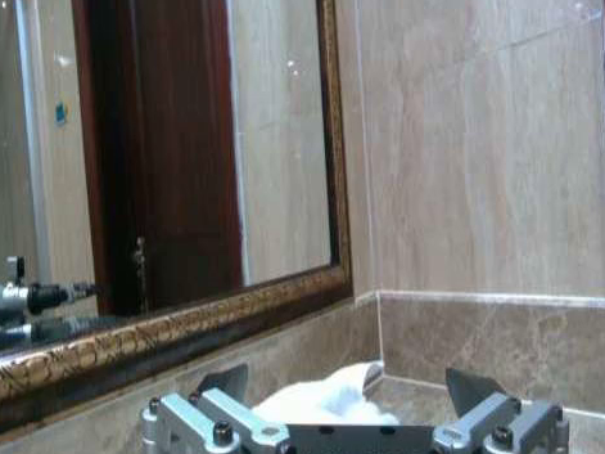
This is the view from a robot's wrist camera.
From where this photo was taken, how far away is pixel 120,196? 149.5 cm
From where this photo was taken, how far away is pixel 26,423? 38.3 cm
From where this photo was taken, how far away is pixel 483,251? 68.4 cm
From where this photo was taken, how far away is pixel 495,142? 67.6 cm
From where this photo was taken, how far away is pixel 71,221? 170.2 cm
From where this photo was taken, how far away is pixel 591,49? 58.8 cm
